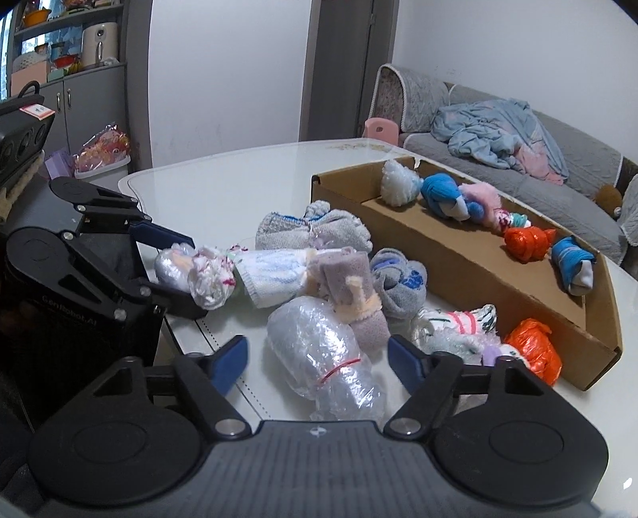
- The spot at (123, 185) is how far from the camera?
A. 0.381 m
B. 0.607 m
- A
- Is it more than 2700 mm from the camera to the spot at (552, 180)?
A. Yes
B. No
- B
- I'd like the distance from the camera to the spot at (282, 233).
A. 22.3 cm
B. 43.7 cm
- A
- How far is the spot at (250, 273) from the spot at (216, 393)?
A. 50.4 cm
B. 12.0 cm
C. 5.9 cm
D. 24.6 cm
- B
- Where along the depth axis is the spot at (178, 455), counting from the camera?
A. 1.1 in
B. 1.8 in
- B
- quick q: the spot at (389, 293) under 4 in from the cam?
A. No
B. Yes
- A
